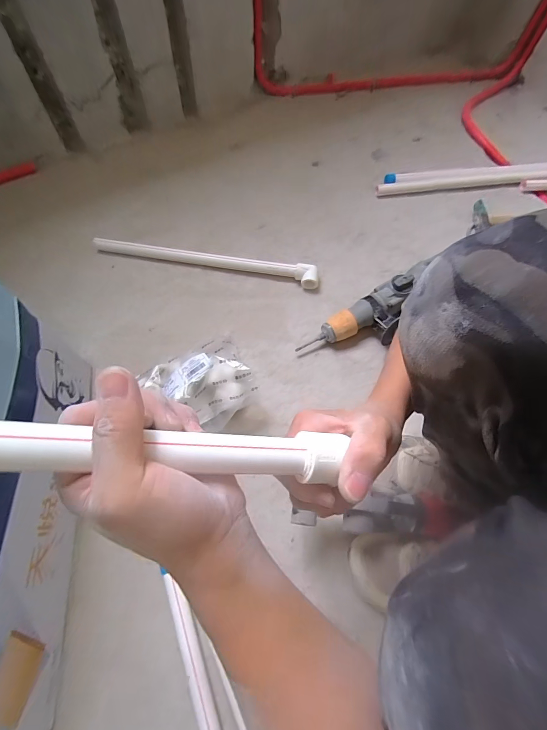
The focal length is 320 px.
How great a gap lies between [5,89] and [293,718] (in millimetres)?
1144

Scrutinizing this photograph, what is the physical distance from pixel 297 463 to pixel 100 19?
3.490ft

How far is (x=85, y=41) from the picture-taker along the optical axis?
72.9 cm

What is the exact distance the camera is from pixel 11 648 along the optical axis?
1.181 ft

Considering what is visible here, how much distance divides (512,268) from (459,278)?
0.025 meters

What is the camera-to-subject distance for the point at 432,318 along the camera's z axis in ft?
0.646

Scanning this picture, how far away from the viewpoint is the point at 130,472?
0.161m

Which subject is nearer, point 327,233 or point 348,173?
point 327,233

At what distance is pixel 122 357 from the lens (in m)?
0.635

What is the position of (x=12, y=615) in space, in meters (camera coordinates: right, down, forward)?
(-0.298, 0.285, 0.368)

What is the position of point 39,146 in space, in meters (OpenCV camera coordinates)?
(-0.601, -0.560, 0.827)

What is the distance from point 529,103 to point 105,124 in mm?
1319

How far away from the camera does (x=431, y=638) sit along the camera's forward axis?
0.423ft

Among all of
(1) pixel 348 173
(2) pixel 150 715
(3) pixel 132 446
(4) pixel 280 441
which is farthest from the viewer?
(1) pixel 348 173

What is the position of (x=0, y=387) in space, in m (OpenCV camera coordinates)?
(-0.324, 0.027, 0.382)

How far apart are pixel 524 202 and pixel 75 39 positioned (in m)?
1.176

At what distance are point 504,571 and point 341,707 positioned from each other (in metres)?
0.137

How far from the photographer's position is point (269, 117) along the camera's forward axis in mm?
1085

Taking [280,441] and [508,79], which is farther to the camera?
[508,79]

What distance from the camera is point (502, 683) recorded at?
0.104 m

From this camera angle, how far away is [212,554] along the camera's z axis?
181mm

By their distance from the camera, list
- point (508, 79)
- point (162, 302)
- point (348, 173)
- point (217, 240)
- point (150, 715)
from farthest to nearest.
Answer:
point (508, 79) → point (348, 173) → point (217, 240) → point (162, 302) → point (150, 715)

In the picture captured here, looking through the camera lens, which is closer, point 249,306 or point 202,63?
point 249,306
